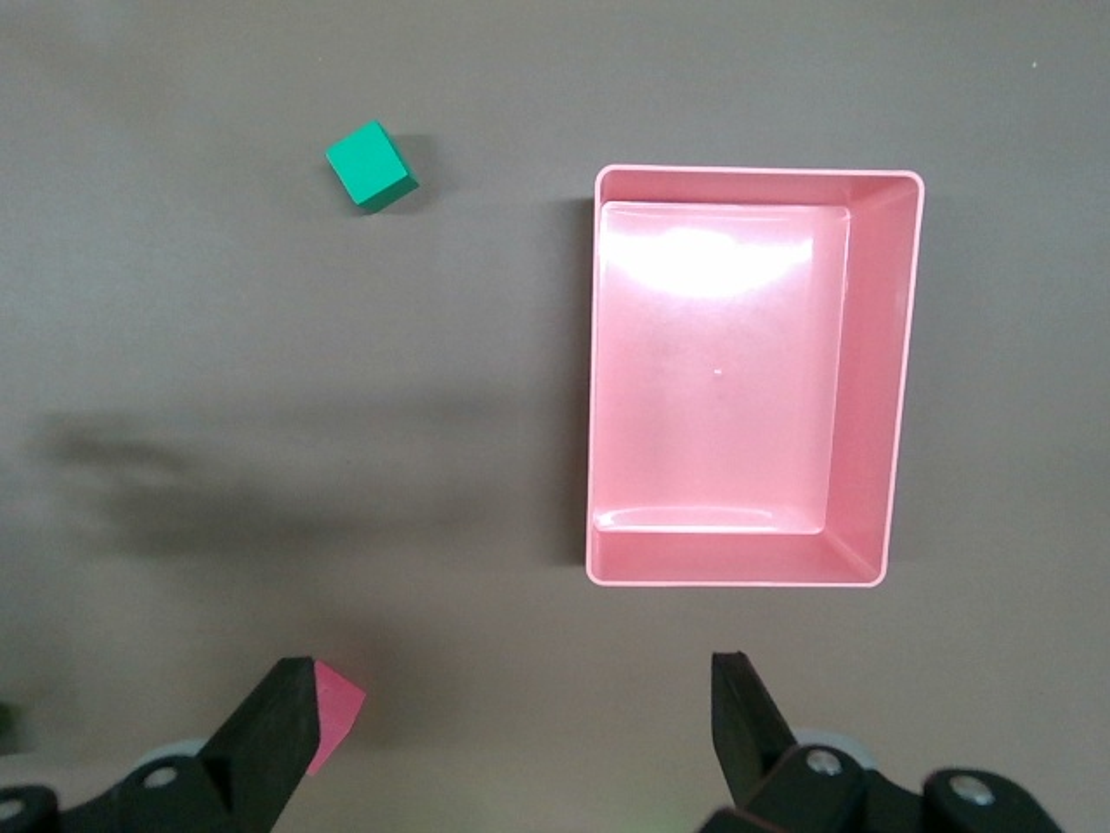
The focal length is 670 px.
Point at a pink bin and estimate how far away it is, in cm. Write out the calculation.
Location: (753, 290)
Endpoints: (592, 373), (904, 381)
Size in pixels = sqrt((904 - 592)^2 + (381 - 373)^2) = 312 px
Actual size: about 25.5 cm
Depth = focal length * actual size / size in pixels = 670 * 25.5 / 312 = 54.8 cm
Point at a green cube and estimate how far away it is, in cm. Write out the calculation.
Location: (368, 163)
Endpoints: (343, 185), (398, 152)
Size in pixels = sqrt((398 - 343)^2 + (185 - 152)^2) = 64 px
Actual size: about 5.1 cm
Depth = focal length * actual size / size in pixels = 670 * 5.1 / 64 = 53.4 cm
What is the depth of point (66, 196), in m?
0.575
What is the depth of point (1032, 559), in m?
0.641
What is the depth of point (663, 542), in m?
0.615
